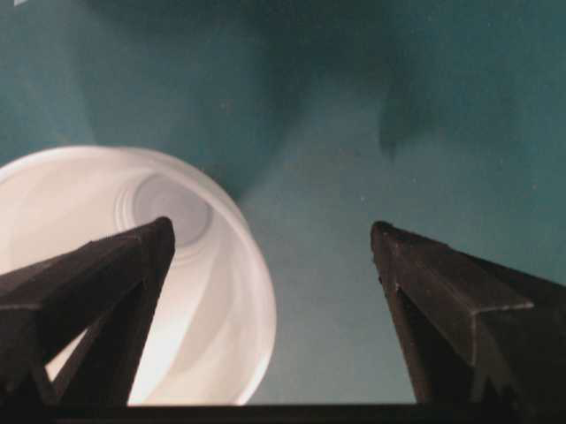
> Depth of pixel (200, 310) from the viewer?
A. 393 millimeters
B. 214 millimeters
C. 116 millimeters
B
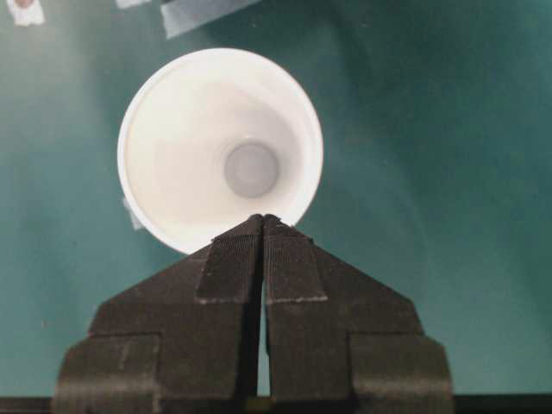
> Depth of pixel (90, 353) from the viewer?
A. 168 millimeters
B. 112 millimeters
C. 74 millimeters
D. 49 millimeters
C
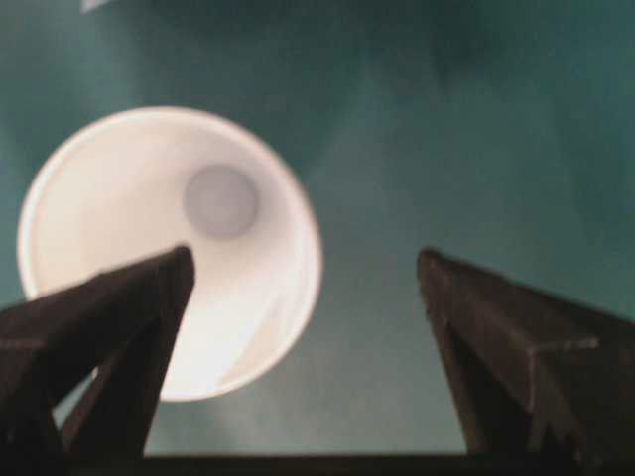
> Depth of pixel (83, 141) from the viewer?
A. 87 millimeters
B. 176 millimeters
B
